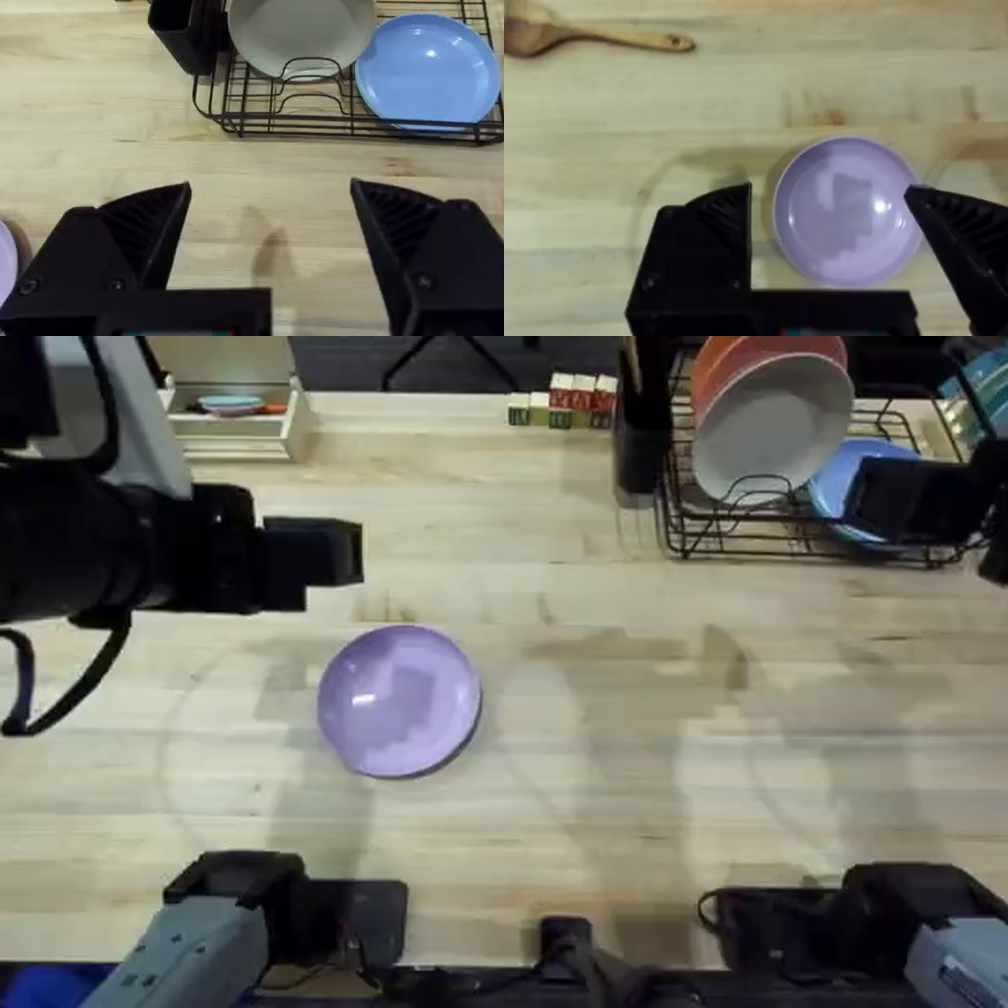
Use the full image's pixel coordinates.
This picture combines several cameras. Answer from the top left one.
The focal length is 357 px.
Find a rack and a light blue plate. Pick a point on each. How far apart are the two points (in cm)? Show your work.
Rack: at (340, 131), depth: about 48.5 cm
Light blue plate: at (428, 72), depth: about 47.6 cm
Offset across the image: about 13.9 cm
Depth offset = 48.5 - 47.6 = 0.9 cm
Distance = sqrt(offset across the image^2 + depth offset^2) = sqrt(13.9^2 + 0.9^2) = 13.9 cm
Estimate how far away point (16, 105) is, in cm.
53.9
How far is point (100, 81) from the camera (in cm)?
54.2
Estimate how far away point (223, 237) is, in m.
0.449
